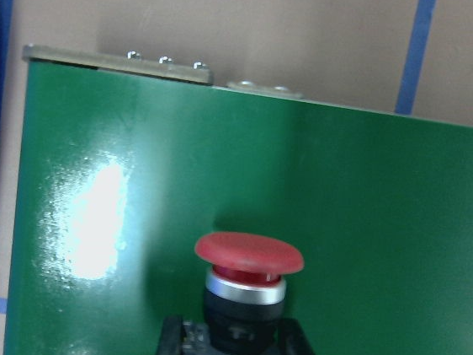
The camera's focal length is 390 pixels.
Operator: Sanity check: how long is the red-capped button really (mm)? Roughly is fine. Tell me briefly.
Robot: The estimate for the length of the red-capped button is 41 mm.
